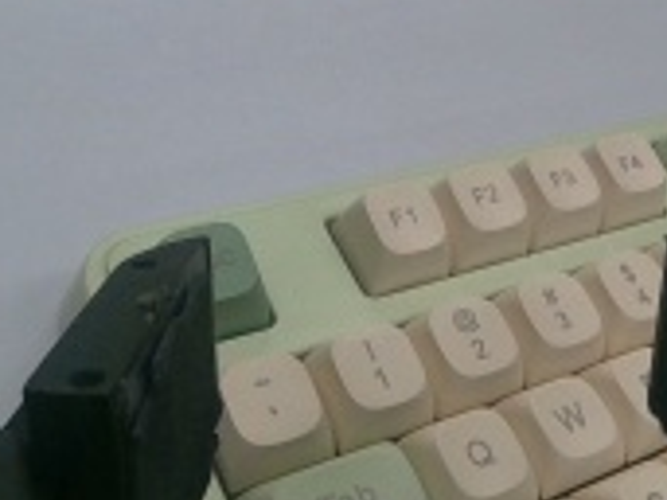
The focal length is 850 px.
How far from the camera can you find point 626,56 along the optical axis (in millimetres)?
286

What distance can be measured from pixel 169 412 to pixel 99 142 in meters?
0.152

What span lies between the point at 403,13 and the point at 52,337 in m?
0.165

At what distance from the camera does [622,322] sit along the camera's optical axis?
0.507 ft

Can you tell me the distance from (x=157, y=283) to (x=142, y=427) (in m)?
0.022

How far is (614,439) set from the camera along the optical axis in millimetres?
139

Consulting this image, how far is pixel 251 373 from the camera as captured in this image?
0.131m

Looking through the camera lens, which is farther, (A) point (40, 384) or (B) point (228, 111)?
(B) point (228, 111)

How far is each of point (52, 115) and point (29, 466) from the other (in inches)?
6.61

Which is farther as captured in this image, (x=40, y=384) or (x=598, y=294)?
(x=598, y=294)

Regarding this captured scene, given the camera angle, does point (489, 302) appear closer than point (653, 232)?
Yes

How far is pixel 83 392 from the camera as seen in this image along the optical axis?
0.222 feet

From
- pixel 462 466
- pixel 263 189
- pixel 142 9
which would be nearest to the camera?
pixel 462 466

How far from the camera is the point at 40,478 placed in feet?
0.225

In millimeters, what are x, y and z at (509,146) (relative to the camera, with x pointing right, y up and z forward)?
(50, 29, 242)

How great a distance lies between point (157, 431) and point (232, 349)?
68mm

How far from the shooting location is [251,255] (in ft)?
0.475

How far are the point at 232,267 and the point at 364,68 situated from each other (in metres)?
0.131

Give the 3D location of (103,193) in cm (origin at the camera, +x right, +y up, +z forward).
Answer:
(-5.5, 1.3, 20.4)

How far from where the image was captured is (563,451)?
135 millimetres

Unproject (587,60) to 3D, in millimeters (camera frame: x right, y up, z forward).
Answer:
(84, 62, 281)

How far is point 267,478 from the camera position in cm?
12.6

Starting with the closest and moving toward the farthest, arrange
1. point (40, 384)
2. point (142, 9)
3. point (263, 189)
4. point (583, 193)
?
point (40, 384)
point (583, 193)
point (263, 189)
point (142, 9)
